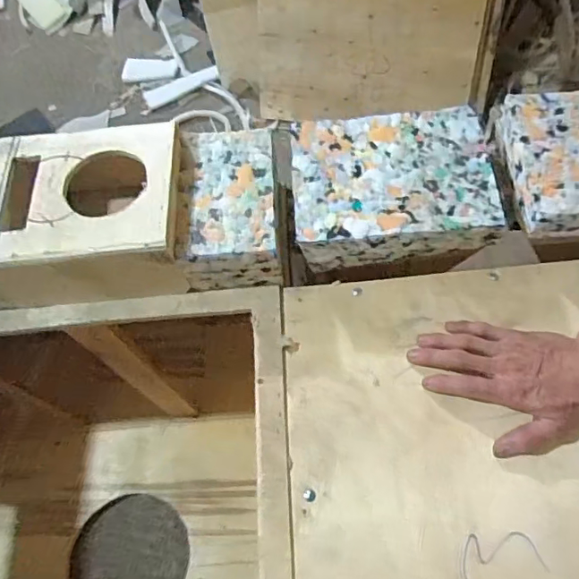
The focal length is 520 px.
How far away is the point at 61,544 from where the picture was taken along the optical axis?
3.087 ft

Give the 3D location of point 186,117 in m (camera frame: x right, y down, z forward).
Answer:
(-0.274, -0.464, 1.424)

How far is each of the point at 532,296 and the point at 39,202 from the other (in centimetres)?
53.9

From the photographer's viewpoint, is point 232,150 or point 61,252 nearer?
point 61,252

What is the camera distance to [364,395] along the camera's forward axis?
0.532 meters

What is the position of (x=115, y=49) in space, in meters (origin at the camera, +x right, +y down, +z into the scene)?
(-0.539, -0.752, 1.672)

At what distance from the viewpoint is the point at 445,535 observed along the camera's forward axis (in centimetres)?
46.4

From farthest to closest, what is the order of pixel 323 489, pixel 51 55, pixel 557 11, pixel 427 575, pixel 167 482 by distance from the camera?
1. pixel 51 55
2. pixel 557 11
3. pixel 167 482
4. pixel 323 489
5. pixel 427 575

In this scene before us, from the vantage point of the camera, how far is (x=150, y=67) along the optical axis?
1540mm

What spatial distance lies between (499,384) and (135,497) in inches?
29.23

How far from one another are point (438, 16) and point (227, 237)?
2.903 feet

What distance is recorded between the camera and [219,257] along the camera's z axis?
543mm

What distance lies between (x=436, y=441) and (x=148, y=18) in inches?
65.48

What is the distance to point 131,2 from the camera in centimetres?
171.5

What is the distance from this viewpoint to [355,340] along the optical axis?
1.851 ft

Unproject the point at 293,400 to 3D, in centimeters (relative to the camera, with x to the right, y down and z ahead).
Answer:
(0.6, 11.6, 53.9)

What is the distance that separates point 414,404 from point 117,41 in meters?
1.618

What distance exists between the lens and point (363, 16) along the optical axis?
3.881 feet

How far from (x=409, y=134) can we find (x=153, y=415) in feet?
2.407

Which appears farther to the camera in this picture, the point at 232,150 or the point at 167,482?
the point at 167,482

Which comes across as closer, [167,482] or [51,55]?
[167,482]

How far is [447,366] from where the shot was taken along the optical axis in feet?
1.683

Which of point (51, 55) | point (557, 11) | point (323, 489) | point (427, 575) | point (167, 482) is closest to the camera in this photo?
point (427, 575)
